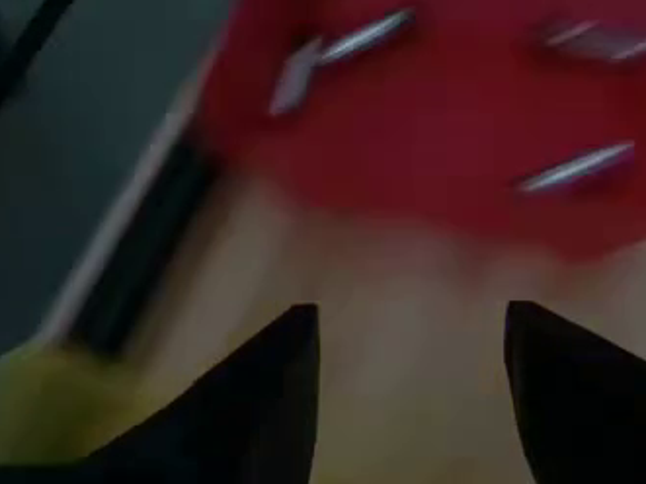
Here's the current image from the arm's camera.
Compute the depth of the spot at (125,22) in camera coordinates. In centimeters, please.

Roughly 154 centimeters

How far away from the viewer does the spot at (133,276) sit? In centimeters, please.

Roughly 28 centimeters

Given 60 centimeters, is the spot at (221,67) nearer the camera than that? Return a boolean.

True

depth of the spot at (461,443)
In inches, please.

Roughly 10 inches

